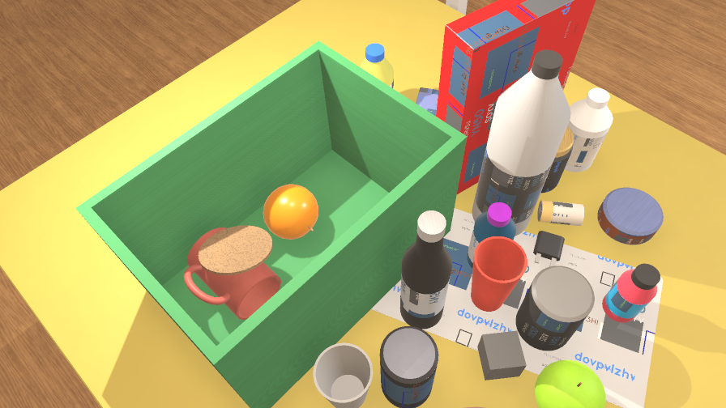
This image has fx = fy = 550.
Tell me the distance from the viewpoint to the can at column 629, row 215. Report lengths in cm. ~80.5 cm
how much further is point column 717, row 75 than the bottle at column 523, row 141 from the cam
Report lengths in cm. ~130.2 cm
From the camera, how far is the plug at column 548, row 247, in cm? ~80.6 cm
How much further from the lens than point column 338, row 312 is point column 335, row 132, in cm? ~19.7 cm
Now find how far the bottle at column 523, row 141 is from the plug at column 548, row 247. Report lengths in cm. ~22.4 cm
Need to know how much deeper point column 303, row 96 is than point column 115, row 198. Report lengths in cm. ~15.0 cm
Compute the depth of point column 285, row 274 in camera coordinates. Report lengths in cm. ~81.0 cm
